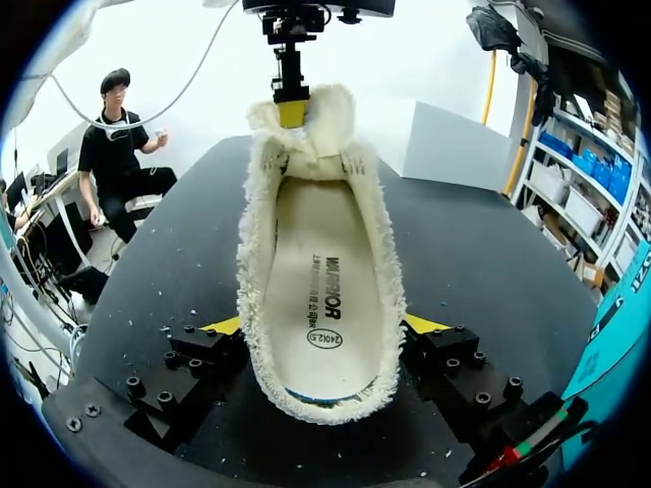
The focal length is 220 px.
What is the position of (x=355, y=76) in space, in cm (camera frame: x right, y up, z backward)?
(18.7, 108.2, -109.6)

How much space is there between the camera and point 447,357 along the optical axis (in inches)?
2.56

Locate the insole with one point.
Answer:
[322, 296]

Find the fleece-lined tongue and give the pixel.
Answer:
[328, 118]

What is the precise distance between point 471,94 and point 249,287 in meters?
1.99

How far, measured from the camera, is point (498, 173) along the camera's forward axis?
14.37 inches

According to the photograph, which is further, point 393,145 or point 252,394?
point 393,145

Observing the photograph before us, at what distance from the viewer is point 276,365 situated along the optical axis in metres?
0.09

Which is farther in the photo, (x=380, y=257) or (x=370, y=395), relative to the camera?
(x=380, y=257)

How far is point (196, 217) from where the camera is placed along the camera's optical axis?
0.700 ft

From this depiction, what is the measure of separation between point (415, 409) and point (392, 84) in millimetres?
1619

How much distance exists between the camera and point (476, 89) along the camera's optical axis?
1.09 m

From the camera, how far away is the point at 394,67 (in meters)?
1.05

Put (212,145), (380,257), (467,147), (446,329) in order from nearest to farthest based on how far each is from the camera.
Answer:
(446,329)
(380,257)
(467,147)
(212,145)

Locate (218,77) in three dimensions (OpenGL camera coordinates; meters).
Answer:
(-0.702, 1.059, -0.949)

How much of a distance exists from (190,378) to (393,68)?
1654 millimetres

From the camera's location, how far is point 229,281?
0.15 m

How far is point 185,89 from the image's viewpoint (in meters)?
0.94

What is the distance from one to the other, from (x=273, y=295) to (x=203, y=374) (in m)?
0.06
